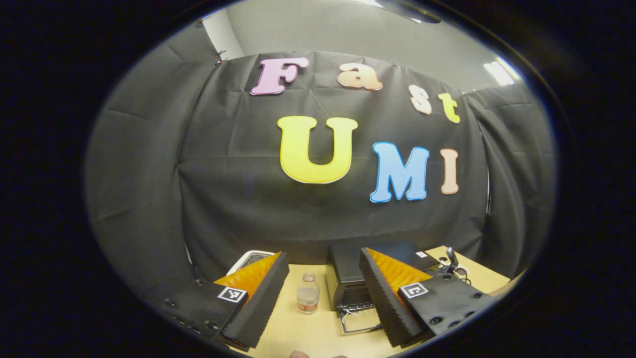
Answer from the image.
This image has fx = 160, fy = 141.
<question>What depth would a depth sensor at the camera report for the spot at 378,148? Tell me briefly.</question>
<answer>69.2 centimetres.</answer>
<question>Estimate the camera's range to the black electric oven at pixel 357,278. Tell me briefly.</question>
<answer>About 33.9 centimetres.</answer>
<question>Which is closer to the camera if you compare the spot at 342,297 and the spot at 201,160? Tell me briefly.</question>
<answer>Looks like the spot at 342,297.</answer>
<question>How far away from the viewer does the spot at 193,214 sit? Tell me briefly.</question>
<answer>62.3 centimetres, roughly.</answer>
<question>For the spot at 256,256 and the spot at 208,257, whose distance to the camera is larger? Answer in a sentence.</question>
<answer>The spot at 208,257 sits farther back.</answer>
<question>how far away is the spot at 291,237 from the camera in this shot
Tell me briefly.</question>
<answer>Approximately 67.0 centimetres.</answer>
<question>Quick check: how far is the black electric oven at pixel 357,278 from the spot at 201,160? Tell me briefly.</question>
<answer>Around 83.6 centimetres.</answer>
